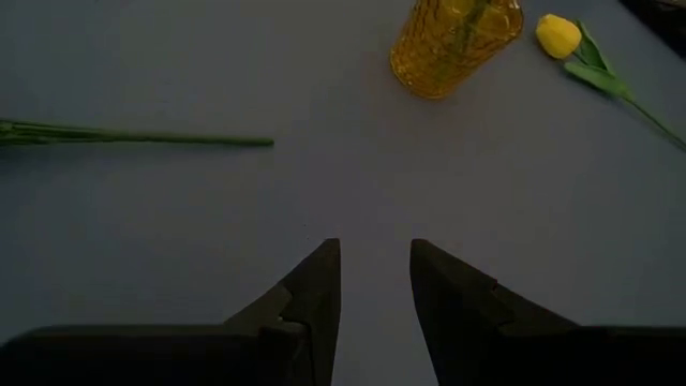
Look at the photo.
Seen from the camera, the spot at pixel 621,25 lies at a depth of forty-nine centimetres.
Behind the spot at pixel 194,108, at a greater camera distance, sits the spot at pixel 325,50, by six centimetres.
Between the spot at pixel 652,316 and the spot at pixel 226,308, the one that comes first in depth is the spot at pixel 226,308.
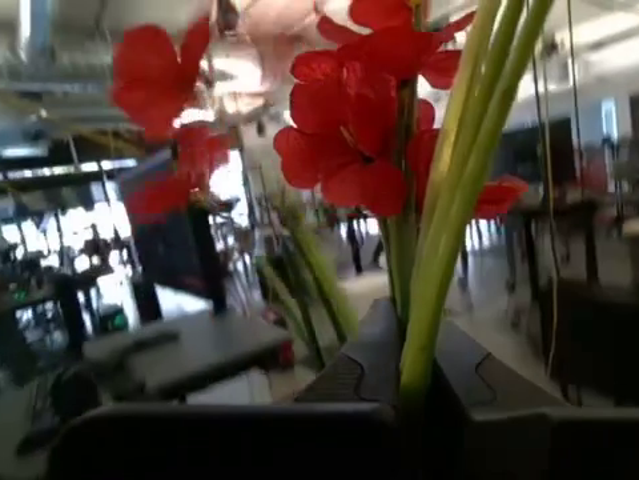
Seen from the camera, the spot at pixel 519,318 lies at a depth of three hundred eighteen centimetres.
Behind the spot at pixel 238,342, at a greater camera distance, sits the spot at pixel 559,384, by one hundred twelve centimetres.
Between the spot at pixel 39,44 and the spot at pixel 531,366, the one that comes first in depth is the spot at pixel 531,366.
